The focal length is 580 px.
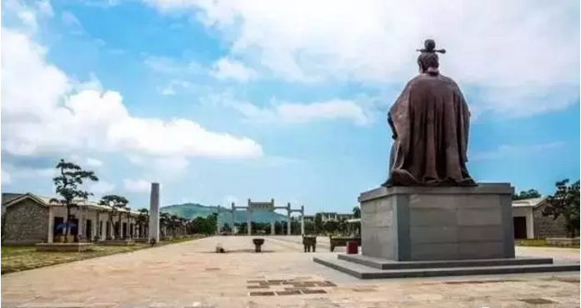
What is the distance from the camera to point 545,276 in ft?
38.4

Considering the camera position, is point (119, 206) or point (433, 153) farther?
point (119, 206)

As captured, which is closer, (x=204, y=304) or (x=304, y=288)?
(x=204, y=304)

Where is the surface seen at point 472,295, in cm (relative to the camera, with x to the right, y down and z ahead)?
(275, 215, 880)

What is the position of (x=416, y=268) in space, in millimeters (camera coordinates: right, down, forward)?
(2701, 2459, 12477)

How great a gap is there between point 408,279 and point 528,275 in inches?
107

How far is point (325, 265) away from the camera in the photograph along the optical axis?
16359 mm

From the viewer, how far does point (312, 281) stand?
11.6 metres

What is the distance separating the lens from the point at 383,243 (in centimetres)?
1434

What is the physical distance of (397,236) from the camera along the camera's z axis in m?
13.2

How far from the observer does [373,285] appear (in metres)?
10.6

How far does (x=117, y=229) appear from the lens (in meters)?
66.9

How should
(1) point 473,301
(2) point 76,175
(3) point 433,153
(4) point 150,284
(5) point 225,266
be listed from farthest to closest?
(2) point 76,175 → (5) point 225,266 → (3) point 433,153 → (4) point 150,284 → (1) point 473,301

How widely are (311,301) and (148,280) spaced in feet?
17.1

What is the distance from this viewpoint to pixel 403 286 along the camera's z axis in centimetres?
1021

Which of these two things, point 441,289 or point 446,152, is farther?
point 446,152

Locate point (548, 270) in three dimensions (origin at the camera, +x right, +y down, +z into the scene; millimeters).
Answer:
(5654, 2553, 12766)

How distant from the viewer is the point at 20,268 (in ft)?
56.4

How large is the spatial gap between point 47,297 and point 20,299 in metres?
0.41

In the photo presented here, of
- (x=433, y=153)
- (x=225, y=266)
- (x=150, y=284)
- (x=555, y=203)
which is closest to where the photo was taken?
(x=150, y=284)

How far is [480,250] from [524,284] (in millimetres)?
3335

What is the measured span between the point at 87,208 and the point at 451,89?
4525cm

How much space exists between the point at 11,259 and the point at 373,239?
1507cm
